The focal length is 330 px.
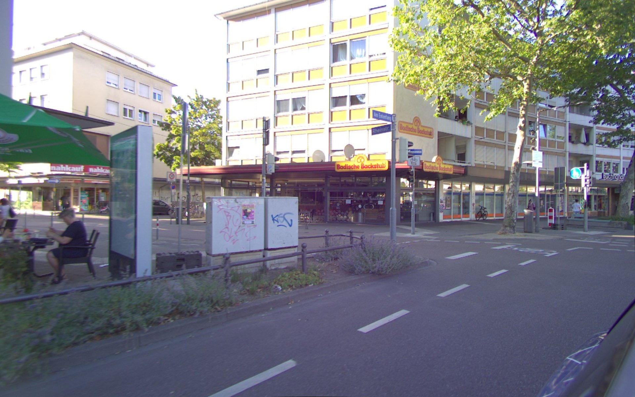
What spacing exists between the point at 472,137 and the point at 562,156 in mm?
13270

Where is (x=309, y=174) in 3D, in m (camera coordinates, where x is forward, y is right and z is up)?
(21.02, -0.26, 1.23)

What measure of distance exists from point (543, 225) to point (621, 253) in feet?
39.1

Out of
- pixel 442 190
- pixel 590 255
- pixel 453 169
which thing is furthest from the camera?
pixel 442 190

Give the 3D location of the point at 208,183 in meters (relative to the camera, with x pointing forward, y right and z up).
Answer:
(46.67, -14.93, 1.53)

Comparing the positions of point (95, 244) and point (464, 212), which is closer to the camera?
point (95, 244)

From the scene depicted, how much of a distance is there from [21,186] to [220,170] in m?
27.7

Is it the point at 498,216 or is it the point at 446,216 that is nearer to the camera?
the point at 446,216

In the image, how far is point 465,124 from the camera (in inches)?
960

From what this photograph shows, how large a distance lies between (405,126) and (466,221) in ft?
24.1

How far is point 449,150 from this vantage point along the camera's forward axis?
952 inches

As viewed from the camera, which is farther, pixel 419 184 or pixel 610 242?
pixel 419 184

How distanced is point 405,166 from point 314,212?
21.7ft

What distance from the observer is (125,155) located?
36.9 metres

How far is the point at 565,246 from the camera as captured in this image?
1070 cm

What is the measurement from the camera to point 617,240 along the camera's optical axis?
12.6 m

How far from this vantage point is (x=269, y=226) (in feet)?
23.0

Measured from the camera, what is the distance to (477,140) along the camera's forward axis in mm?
25204

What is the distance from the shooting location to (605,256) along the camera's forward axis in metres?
8.65

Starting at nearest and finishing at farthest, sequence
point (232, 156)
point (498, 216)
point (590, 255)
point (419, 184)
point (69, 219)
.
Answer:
point (69, 219)
point (590, 255)
point (419, 184)
point (232, 156)
point (498, 216)

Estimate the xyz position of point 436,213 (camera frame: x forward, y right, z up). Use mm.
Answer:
(22540, 8427, -1252)

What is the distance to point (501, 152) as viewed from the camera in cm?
2692

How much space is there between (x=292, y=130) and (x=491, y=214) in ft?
56.3
